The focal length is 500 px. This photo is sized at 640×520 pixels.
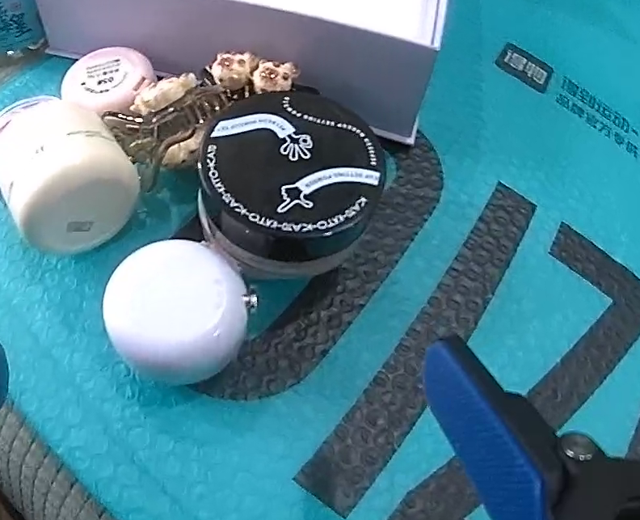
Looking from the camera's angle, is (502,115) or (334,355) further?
(502,115)

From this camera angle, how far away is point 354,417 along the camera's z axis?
176 mm

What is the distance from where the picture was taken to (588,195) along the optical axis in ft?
0.794

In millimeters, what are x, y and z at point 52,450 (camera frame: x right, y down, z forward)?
(-92, 73, 152)

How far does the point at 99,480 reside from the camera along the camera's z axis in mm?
148

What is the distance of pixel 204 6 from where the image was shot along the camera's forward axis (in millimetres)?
198

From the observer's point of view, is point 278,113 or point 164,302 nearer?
point 164,302

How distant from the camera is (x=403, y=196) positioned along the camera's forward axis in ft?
0.745

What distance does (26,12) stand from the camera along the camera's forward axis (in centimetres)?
22.5

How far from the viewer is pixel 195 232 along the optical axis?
20.3 cm

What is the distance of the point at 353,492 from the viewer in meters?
0.161

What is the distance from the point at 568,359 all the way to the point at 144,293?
17.5 cm

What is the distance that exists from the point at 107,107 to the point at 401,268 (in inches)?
5.91

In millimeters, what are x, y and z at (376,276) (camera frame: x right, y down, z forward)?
(23, 7, 206)

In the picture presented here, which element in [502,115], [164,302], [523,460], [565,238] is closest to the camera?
[523,460]

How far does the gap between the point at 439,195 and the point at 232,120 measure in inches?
4.26

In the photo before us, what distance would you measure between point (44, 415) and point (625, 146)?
13.19 inches

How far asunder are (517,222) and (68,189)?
0.197 meters

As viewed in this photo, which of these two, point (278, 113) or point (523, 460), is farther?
point (278, 113)

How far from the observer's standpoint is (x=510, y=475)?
0.265ft

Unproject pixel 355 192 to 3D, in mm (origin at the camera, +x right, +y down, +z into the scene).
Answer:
(12, -22, 162)

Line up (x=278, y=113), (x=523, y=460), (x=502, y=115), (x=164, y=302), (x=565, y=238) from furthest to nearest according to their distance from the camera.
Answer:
(x=502, y=115)
(x=565, y=238)
(x=278, y=113)
(x=164, y=302)
(x=523, y=460)

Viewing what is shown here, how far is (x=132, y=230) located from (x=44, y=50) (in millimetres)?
157
